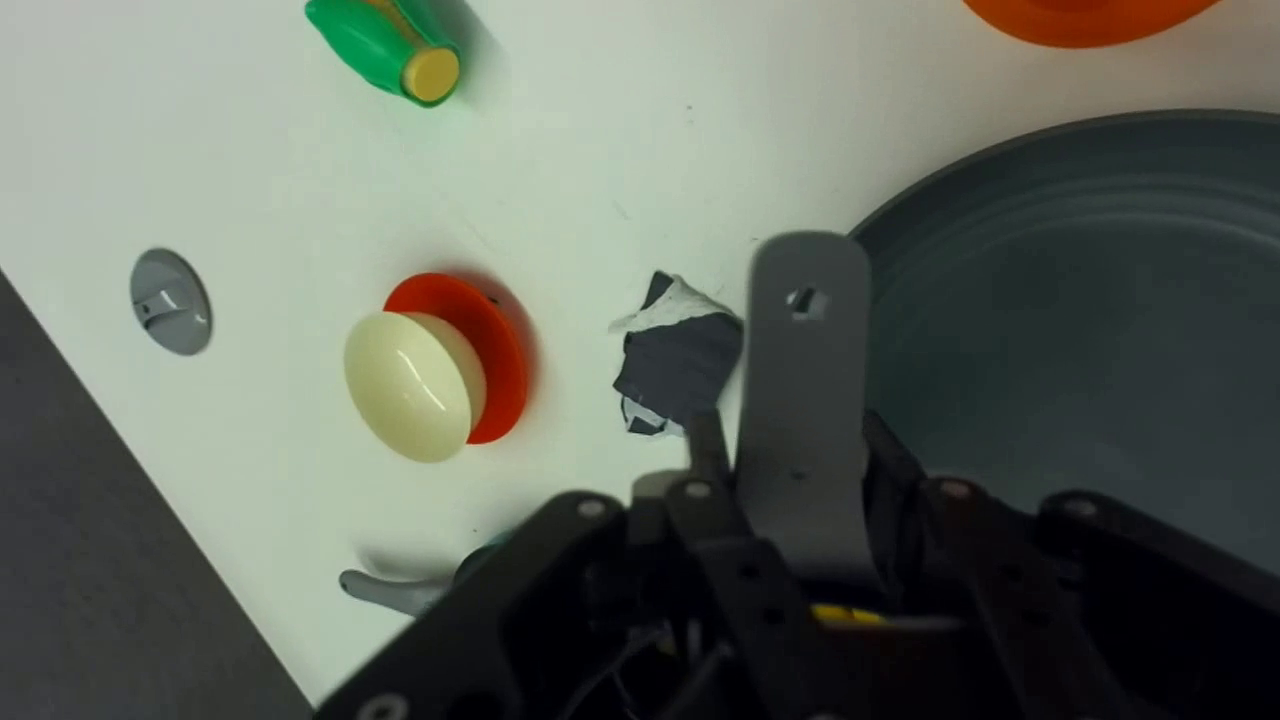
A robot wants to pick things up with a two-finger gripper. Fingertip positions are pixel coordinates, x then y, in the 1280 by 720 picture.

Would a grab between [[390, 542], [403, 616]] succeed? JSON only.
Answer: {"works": true}

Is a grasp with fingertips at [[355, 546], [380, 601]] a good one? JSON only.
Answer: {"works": true}

